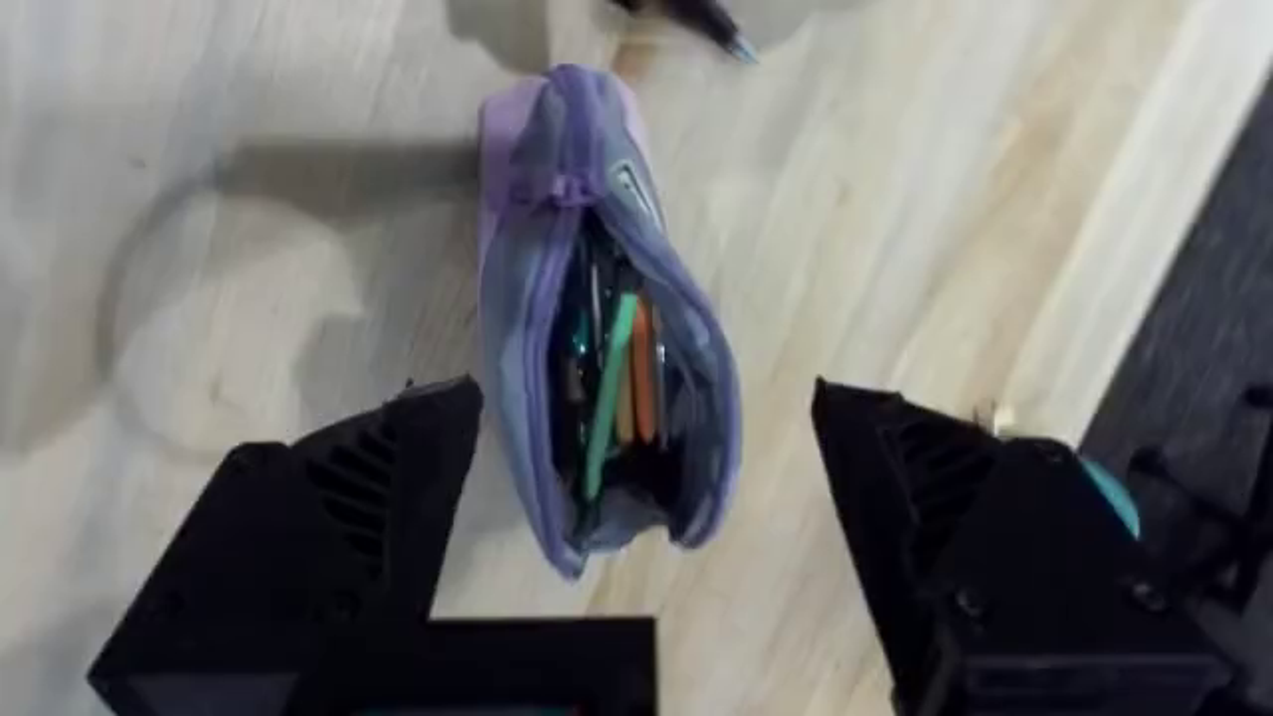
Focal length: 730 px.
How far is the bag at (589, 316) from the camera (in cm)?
33.8
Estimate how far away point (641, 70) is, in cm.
34.5
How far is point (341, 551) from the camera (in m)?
0.138
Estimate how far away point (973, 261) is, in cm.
43.9
